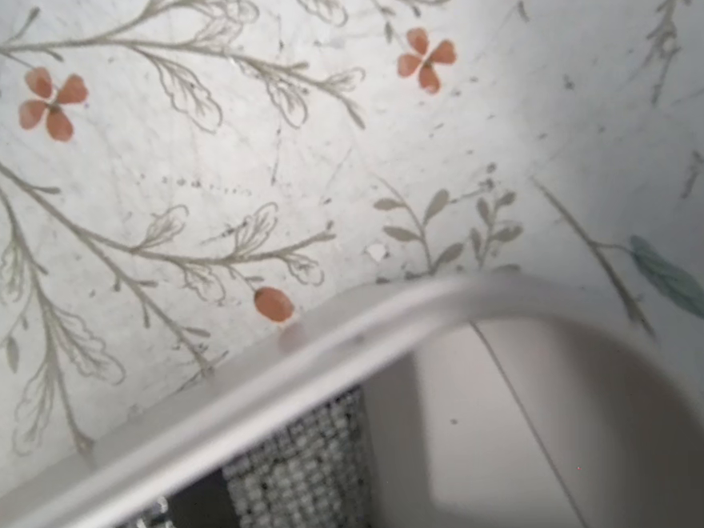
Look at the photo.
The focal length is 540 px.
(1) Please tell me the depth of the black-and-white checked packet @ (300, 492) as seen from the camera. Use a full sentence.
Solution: The distance from the camera to the black-and-white checked packet @ (300, 492) is 7.9 centimetres.
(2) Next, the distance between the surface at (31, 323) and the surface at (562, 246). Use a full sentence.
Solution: As the crow flies, the surface at (31, 323) to the surface at (562, 246) is 10.8 centimetres.
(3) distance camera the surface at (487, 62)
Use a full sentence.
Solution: In this image, the depth of the surface at (487, 62) is roughly 11.6 centimetres.
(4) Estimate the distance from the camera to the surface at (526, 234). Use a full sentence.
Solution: The depth of the surface at (526, 234) is 11.4 centimetres.
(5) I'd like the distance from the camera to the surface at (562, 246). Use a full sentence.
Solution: From the look of it, the surface at (562, 246) is 11.5 centimetres from the camera.
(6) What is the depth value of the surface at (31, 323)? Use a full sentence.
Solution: In camera coordinates, the surface at (31, 323) has a depth of 10.0 centimetres.
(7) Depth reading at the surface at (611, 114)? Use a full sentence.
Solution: Looking through the camera, the surface at (611, 114) is about 11.9 centimetres away.
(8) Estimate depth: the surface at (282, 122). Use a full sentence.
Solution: Relative to the camera, the surface at (282, 122) sits at a depth of 10.9 centimetres.
